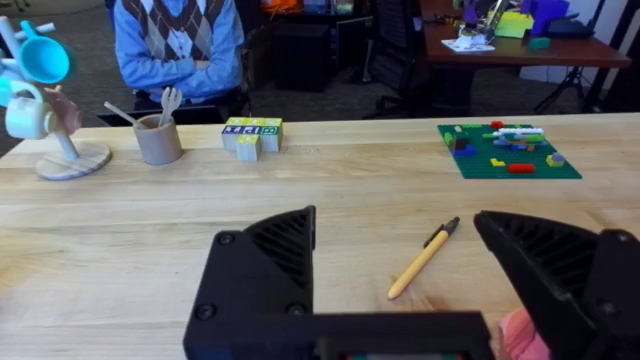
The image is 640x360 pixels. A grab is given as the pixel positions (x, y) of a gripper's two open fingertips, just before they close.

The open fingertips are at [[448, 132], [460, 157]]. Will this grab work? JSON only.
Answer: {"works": true}

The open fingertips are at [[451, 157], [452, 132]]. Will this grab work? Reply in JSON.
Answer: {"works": true}

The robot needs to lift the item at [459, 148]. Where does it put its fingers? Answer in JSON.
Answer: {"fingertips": [[439, 147], [480, 146]]}

